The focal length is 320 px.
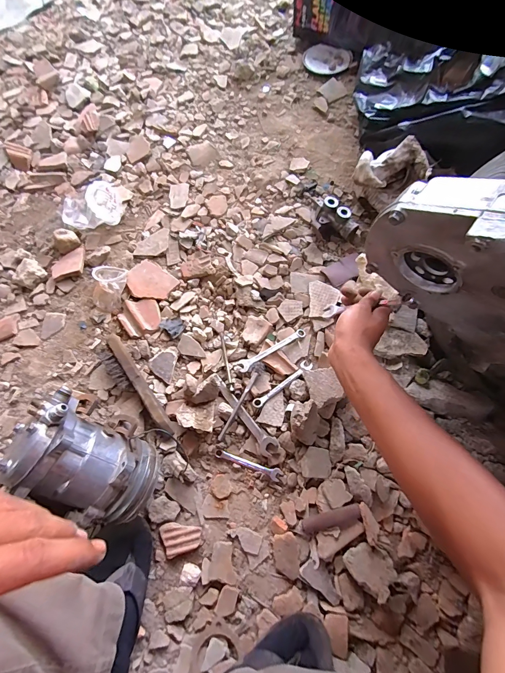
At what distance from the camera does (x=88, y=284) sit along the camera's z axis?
0.716m

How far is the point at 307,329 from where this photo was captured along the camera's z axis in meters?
0.660

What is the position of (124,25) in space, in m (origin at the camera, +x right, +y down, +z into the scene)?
(-0.417, -1.009, 1.036)

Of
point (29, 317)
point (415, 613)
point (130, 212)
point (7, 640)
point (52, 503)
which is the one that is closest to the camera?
point (7, 640)

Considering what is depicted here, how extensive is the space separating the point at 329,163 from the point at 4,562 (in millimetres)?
920

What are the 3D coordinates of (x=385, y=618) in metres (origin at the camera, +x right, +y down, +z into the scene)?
(0.208, 0.442, 0.499)

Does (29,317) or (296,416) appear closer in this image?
(296,416)

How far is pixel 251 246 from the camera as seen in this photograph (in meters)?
0.736

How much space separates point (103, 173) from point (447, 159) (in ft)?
2.668

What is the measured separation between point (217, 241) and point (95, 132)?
50.2cm

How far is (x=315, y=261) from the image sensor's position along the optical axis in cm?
71.8

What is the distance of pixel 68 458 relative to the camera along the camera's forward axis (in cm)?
44.2

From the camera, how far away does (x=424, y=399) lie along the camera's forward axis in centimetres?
58.4

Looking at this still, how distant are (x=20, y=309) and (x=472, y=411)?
946mm

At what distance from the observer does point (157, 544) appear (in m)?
0.548

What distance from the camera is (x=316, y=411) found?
0.563 m

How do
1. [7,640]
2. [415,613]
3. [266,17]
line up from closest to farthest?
[7,640] → [415,613] → [266,17]

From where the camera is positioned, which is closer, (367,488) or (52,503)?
(52,503)

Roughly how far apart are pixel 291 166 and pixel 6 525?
87.2cm

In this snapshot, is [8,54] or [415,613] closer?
[415,613]

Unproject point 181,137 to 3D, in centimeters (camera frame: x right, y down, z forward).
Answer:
(-19.2, -54.0, 86.5)

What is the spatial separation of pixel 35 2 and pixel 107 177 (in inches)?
36.29

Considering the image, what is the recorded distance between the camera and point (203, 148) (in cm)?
85.4
